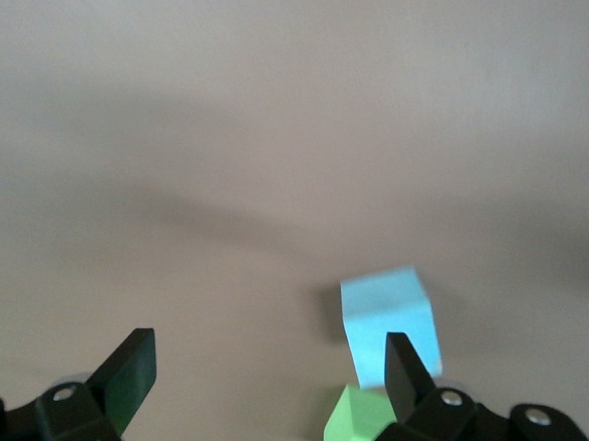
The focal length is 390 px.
> Which way and how far, horizontally and vertically, to line the fingers up with the green block at (363, 413), in mm?
Roughly 66 mm right and 124 mm down.
> left or right to line up w/ the light blue block at (383, 302)?
That's right.
